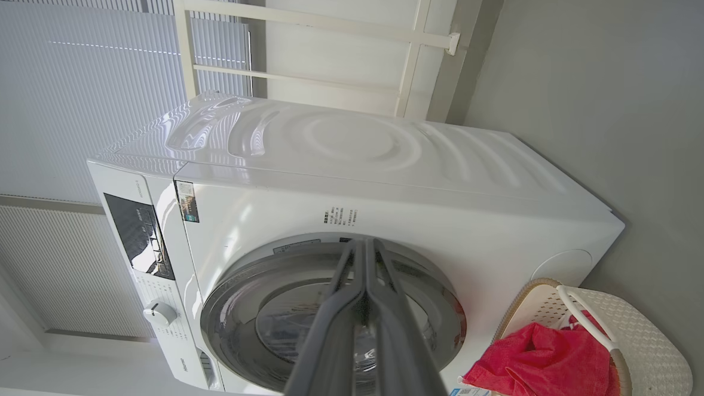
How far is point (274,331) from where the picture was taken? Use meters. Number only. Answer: 0.561
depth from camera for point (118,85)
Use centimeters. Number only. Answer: 120.4
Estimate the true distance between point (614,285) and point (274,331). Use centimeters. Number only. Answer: 60.6
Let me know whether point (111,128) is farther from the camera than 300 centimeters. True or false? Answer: False
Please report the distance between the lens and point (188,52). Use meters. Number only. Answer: 1.024
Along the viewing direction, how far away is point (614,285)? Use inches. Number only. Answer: 18.9
